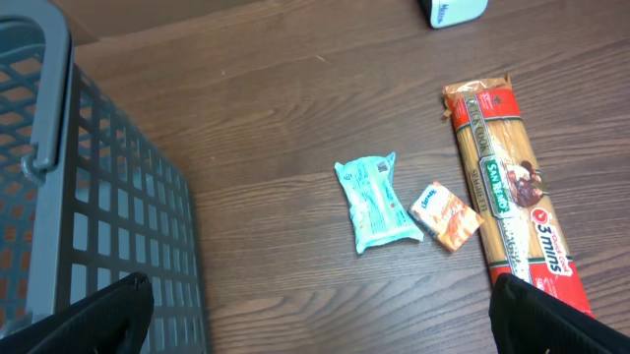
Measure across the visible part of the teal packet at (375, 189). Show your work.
Physical size ≈ 11.7 cm
Opposite edges: (367, 157), (389, 242)
Size in the image = √((389 - 367)² + (242 - 157)²) = 88 px
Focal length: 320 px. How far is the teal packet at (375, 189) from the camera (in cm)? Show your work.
Depth = focal length · physical size / size in the image = 320 · 11.7 / 88 = 42.5 cm
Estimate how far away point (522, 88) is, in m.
0.458
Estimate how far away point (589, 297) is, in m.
0.354
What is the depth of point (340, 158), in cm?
46.4
